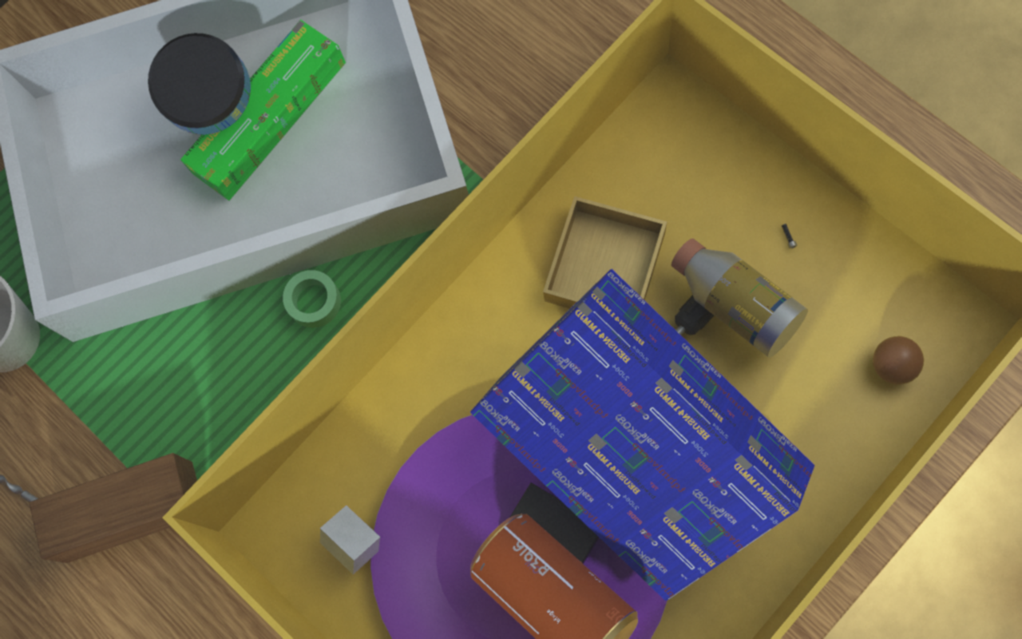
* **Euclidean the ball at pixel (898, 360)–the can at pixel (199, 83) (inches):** 25.3
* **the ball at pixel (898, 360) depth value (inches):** 38.7
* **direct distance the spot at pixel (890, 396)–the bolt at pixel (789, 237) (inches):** 6.4
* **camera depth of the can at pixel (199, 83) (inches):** 41.4
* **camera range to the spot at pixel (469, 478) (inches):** 40.0
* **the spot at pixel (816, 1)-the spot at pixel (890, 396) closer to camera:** spot at pixel (890, 396)
